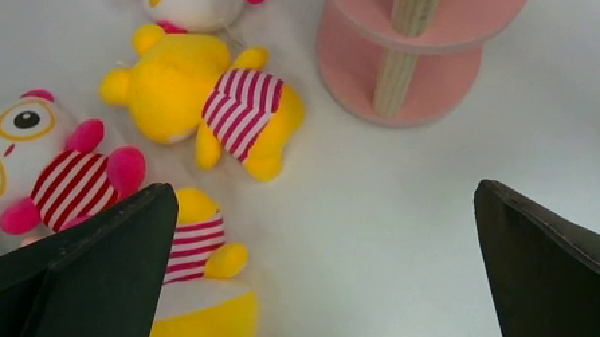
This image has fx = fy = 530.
<question>To centre the white-faced toy, which direction would be counterproductive to pan, left or right?
[1] right
[2] left</question>
<answer>1</answer>
<question>If a crop mistakenly cut the white-faced toy out of the photo, which half was removed, left or right?
[1] left
[2] right</question>
<answer>1</answer>
<question>In a Cartesian frame with y pointing up over the image, would subtracting the y of the white-faced toy from the y of the yellow bear give a negative or positive number?
[1] negative
[2] positive</question>
<answer>2</answer>
